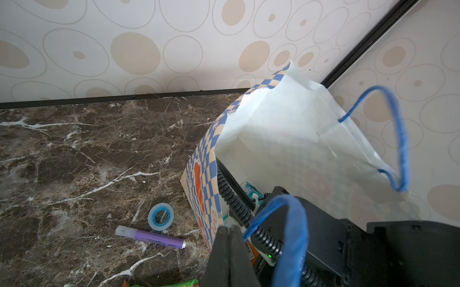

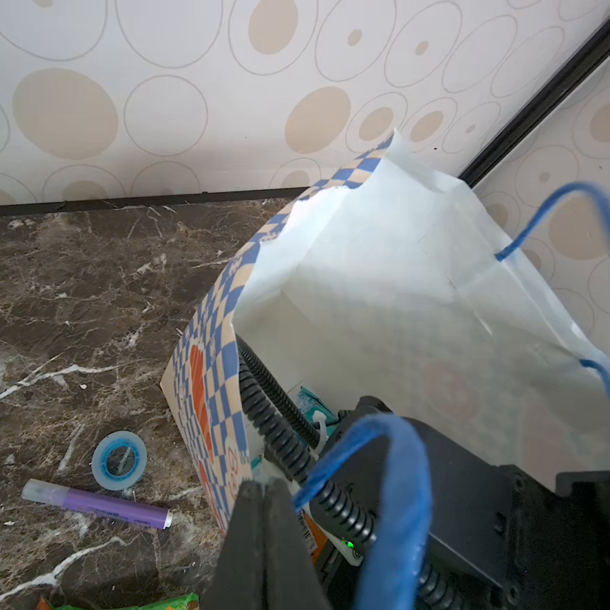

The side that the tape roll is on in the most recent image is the left.
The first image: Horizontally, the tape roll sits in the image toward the left.
